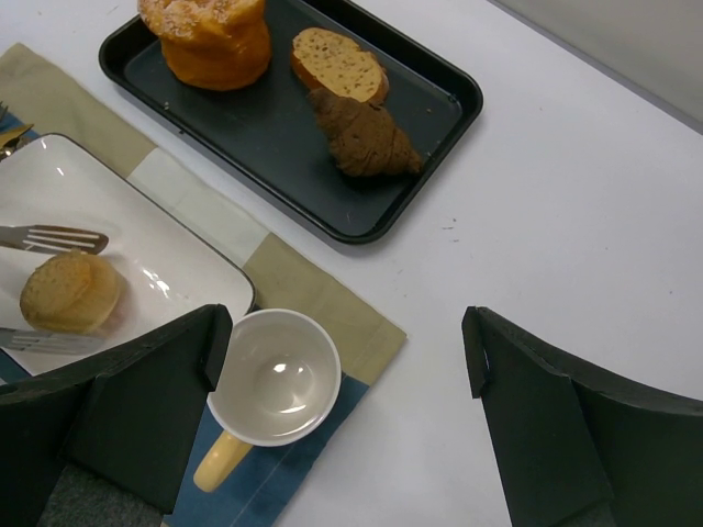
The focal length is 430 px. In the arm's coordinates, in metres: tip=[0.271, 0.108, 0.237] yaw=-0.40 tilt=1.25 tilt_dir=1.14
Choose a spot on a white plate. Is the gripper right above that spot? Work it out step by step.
White plate: pixel (55, 183)
Where the gripper would land: (331, 367)
Offset right in the picture ≈ -0.242 m
Offset up in the picture ≈ 0.159 m
Picture right, in the arm's axes = (cos(yaw), sin(yaw)) = (cos(-0.40), sin(-0.40)) = (0.921, -0.389)
Picture up, in the arm's axes = (-sin(yaw), cos(yaw)) = (0.389, 0.921)
Move = offset right * picture right + offset up * picture up = -0.242 * (0.921, -0.389) + 0.159 * (0.389, 0.921) = (-0.161, 0.241) m
Target = tip + move = (0.271, 0.108) + (-0.161, 0.241) = (0.110, 0.349) m
Length of the move = sqrt((-0.161)^2 + 0.241^2) = 0.290 m
Lined up (within 0.02 m)? 0.290 >= 0.02, so no
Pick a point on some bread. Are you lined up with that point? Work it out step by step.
Bread: pixel (327, 59)
Where the gripper would land: (331, 367)
Offset right in the picture ≈ -0.012 m
Offset up in the picture ≈ 0.318 m
Picture right, in the arm's axes = (cos(yaw), sin(yaw)) = (cos(-0.40), sin(-0.40)) = (0.921, -0.389)
Picture up, in the arm's axes = (-sin(yaw), cos(yaw)) = (0.389, 0.921)
Move = offset right * picture right + offset up * picture up = -0.012 * (0.921, -0.389) + 0.318 * (0.389, 0.921) = (0.113, 0.298) m
Target = tip + move = (0.271, 0.108) + (0.113, 0.298) = (0.384, 0.406) m
Length of the move = sqrt(0.113^2 + 0.298^2) = 0.319 m
Lined up (within 0.02 m)? 0.319 >= 0.02, so no
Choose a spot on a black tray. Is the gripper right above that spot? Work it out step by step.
Black tray: pixel (259, 126)
Where the gripper would land: (331, 367)
Offset right in the picture ≈ -0.077 m
Offset up in the picture ≈ 0.246 m
Picture right, in the arm's axes = (cos(yaw), sin(yaw)) = (cos(-0.40), sin(-0.40)) = (0.921, -0.389)
Picture up, in the arm's axes = (-sin(yaw), cos(yaw)) = (0.389, 0.921)
Move = offset right * picture right + offset up * picture up = -0.077 * (0.921, -0.389) + 0.246 * (0.389, 0.921) = (0.025, 0.257) m
Target = tip + move = (0.271, 0.108) + (0.025, 0.257) = (0.296, 0.365) m
Length of the move = sqrt(0.025^2 + 0.257^2) = 0.258 m
Lined up (within 0.02 m)? 0.258 >= 0.02, so no
